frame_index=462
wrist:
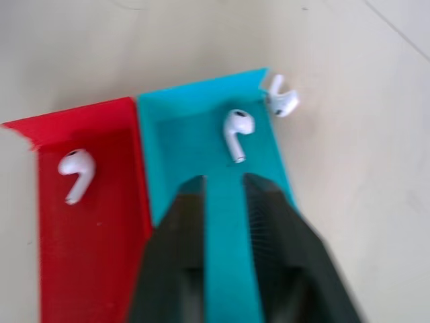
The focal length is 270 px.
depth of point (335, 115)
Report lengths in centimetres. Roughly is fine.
18
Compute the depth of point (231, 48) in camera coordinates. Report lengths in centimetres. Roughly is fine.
20
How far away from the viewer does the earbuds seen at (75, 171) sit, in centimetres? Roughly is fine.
16
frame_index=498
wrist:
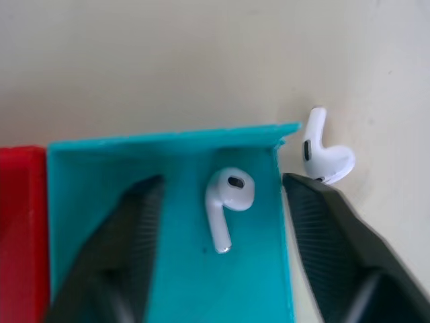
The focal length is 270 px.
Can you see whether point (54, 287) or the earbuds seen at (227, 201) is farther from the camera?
earbuds seen at (227, 201)
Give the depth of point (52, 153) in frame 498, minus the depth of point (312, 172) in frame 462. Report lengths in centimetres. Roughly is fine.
-10
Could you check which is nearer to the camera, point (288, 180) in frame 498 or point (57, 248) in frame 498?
point (57, 248) in frame 498
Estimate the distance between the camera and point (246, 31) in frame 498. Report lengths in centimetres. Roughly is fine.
12
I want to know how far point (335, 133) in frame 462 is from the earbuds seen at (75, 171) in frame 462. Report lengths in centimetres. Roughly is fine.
17
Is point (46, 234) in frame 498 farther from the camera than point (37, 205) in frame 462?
No
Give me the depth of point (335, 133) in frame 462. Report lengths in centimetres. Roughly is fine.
18
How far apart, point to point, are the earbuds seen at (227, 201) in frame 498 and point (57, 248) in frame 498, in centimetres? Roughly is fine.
5
